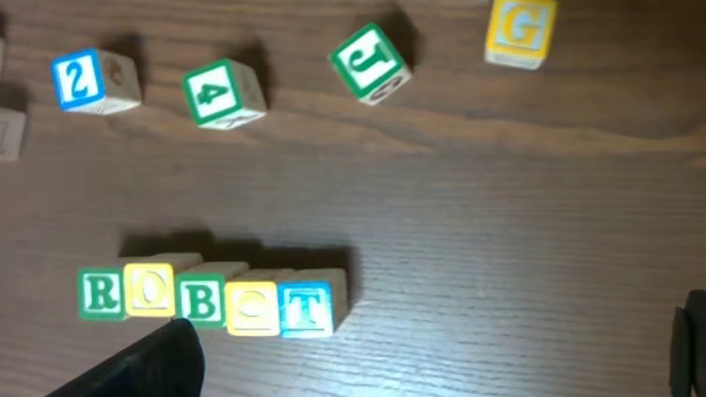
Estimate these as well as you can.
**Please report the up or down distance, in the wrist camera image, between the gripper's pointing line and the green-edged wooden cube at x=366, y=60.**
0.023 m up

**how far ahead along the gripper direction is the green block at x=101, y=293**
0.140 m

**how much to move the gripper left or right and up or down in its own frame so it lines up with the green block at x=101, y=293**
0.185 m left / 0.101 m down

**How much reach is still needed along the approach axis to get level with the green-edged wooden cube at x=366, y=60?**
0.176 m

